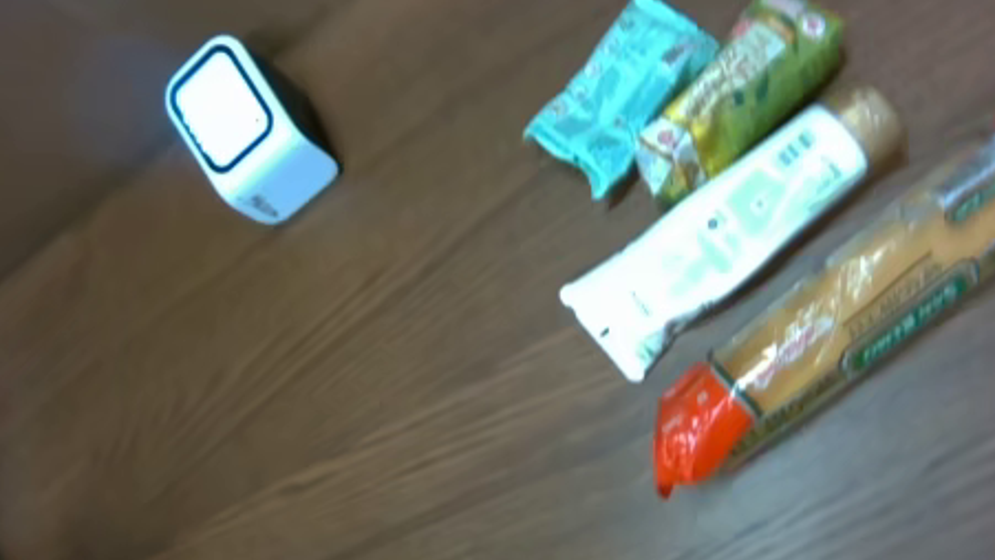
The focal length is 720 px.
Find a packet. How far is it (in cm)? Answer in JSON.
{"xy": [656, 49], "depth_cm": 47.2}
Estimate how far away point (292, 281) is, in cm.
61.4
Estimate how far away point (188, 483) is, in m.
0.64
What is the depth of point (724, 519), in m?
0.43
